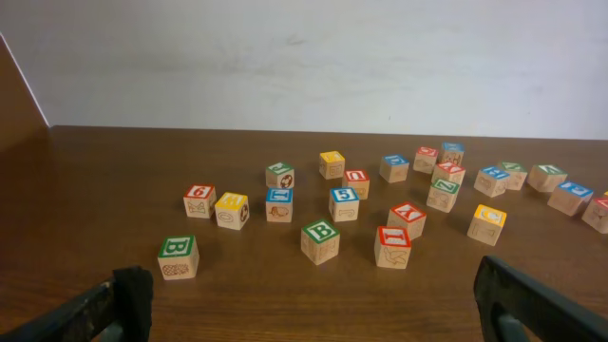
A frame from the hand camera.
Tell me the sideways offset of the wooden block located at column 178, row 256 relative to the end effector. left 12 cm
How much reach is still needed along the approach axis to get level with the wooden block located at column 178, row 256? around 15 cm
